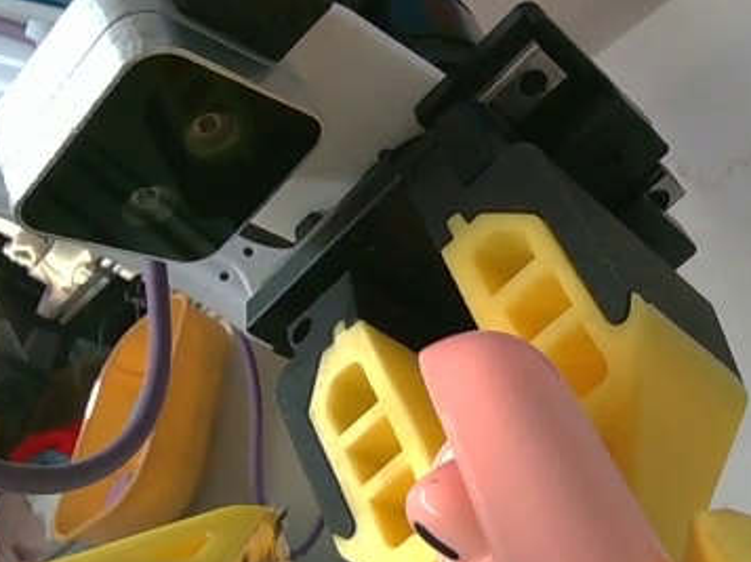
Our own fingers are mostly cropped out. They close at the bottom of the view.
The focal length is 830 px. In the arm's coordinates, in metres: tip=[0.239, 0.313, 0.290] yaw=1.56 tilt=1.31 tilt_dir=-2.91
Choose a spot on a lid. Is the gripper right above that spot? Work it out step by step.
Lid: at (592, 556)
Where the gripper would land: (483, 546)
Offset right in the picture ≈ 0.014 m
Offset up in the picture ≈ -0.005 m
Picture right, in the arm's axes = (cos(yaw), sin(yaw)) = (cos(1.56), sin(1.56)) = (0.011, 1.000)
Picture up, in the arm's axes = (-sin(yaw), cos(yaw)) = (-1.000, 0.011)
Move = offset right · picture right + offset up · picture up = 0.014 · (0.011, 1.000) + (-0.005) · (-1.000, 0.011) = (0.005, 0.014) m
Goal = tip + move = (0.239, 0.313) + (0.005, 0.014) = (0.244, 0.327) m
Length of the move = √(0.005² + 0.014²) = 0.015 m
Lined up (within 0.02 m)? 0.015 < 0.02, so yes
